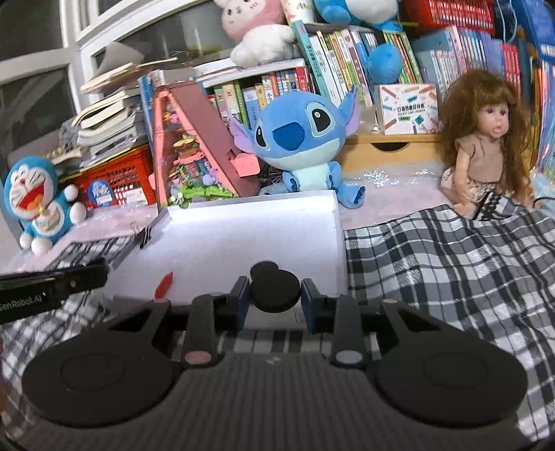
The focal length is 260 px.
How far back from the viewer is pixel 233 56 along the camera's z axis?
46.7 cm

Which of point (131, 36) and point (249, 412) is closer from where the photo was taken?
point (249, 412)

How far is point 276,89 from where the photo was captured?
0.457 m

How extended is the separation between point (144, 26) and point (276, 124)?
0.665 meters

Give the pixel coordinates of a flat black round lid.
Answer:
(275, 290)

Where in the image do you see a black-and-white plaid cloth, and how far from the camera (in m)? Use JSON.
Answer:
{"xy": [433, 264], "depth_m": 0.241}

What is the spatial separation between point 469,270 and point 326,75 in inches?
16.83

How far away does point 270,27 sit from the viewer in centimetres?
43.8

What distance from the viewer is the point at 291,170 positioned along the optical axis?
0.406 meters

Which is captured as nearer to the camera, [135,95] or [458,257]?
[458,257]

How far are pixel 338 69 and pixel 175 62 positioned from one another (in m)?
0.387

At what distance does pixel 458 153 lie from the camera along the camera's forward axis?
13.63 inches

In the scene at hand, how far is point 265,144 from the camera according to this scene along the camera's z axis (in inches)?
15.07

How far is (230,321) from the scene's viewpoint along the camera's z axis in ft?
0.301

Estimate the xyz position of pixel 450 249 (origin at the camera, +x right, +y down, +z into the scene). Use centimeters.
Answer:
(21.3, 3.4, 25.9)

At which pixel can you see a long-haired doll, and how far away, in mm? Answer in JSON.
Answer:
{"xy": [485, 146], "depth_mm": 308}

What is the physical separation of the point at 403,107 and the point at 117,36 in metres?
0.860

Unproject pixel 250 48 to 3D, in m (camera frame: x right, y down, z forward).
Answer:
(-0.050, -0.357, 0.446)

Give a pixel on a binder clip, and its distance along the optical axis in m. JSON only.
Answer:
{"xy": [145, 236], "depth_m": 0.380}

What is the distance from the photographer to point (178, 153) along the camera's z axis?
1.379 feet

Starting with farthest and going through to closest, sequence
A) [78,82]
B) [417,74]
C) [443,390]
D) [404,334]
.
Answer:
[78,82]
[417,74]
[404,334]
[443,390]
